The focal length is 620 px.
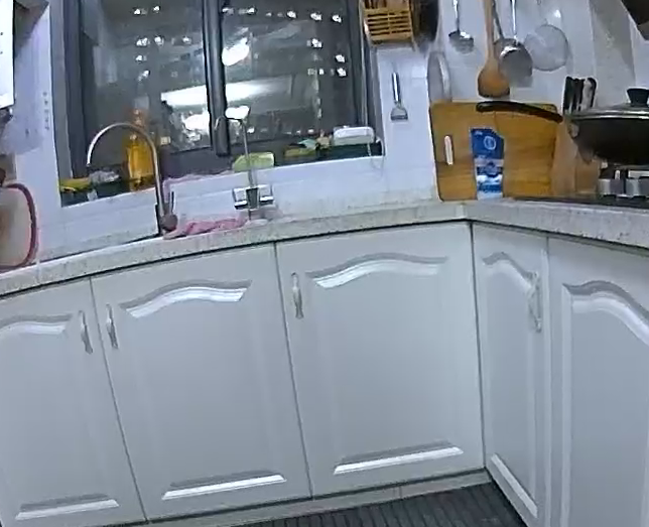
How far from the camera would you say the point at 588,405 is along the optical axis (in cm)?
90.5

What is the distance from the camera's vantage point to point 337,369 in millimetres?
1492

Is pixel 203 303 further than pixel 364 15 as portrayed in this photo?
No

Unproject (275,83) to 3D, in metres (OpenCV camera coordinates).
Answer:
(-0.182, -0.638, 2.121)

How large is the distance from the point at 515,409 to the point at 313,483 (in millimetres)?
570

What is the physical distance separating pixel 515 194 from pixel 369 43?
735 millimetres

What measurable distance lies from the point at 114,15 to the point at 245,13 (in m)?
0.477

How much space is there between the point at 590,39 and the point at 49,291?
1.571 meters

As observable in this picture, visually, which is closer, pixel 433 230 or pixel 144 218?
pixel 433 230

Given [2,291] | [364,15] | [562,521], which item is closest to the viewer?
[562,521]

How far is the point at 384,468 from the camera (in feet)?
4.996

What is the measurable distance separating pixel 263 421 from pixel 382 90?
1123mm

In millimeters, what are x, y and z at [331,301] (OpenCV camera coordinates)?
(16, 91, 1475)

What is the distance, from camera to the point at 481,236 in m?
1.407

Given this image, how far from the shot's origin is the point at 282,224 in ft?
4.732

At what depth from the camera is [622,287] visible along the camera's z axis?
772 millimetres

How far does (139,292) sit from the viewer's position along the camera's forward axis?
1.447m

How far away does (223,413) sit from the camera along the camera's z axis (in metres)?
1.489

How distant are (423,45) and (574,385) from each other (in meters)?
1.349

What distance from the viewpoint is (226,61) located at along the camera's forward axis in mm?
2110

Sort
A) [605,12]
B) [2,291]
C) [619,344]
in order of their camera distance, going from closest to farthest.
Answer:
[619,344]
[2,291]
[605,12]

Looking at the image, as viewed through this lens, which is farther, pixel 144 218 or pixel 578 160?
pixel 144 218

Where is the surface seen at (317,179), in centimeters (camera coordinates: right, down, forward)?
(-2.5, -27.0, 199.1)
